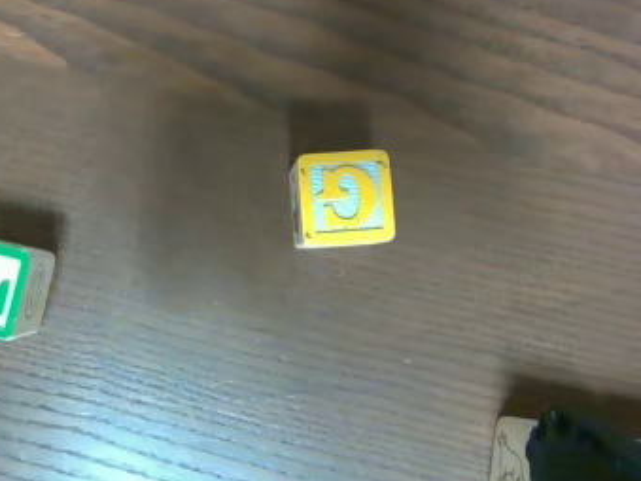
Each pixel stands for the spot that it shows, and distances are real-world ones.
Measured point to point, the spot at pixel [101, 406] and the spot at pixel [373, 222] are 4.7 inches apart.
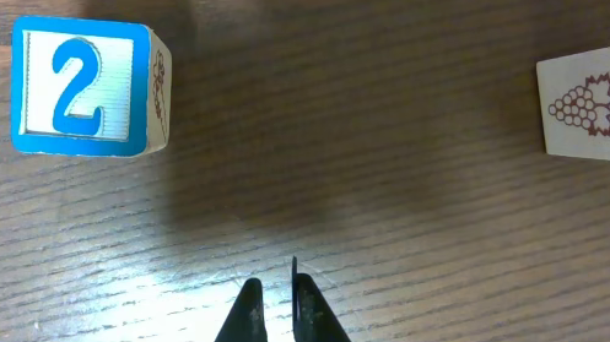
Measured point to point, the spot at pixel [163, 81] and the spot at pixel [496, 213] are 4.4 inches apart.
